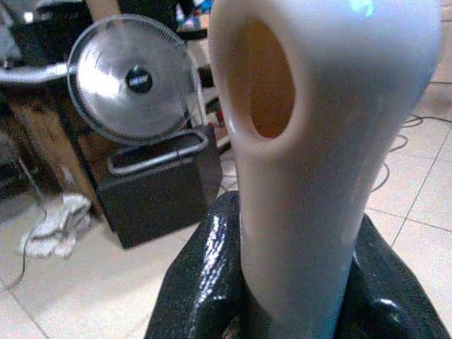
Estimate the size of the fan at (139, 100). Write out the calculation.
Real size: about 48.2 cm
Edge pixels: (111, 17), (160, 162)
Apparent size = sqrt((160 - 111)^2 + (162 - 17)^2) = 153 px
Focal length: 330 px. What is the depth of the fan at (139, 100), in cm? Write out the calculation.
Distance from the camera = focal length * real size / apparent size = 330 * 48.2 / 153 = 104.0 cm
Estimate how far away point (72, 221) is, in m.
1.269
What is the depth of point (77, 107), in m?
1.001
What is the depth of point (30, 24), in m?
1.086
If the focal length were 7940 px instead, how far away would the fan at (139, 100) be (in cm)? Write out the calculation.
Distance from the camera = focal length * real size / apparent size = 7940 * 48.2 / 153 = 2501.4 cm
